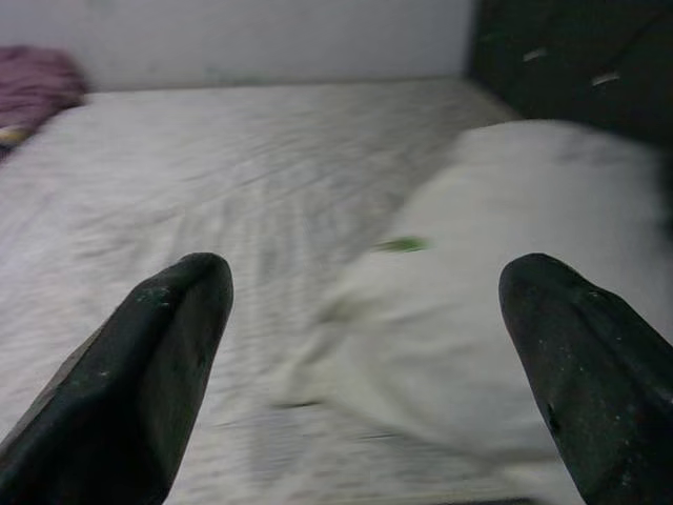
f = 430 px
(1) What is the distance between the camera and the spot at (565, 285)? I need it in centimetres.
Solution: approximately 8 centimetres
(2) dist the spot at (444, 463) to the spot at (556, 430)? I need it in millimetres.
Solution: approximately 368 millimetres
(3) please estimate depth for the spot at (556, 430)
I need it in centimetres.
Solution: approximately 8 centimetres
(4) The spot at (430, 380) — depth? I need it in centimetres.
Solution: approximately 40 centimetres
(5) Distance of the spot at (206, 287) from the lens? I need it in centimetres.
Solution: approximately 9 centimetres
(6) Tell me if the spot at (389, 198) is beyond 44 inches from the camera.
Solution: no
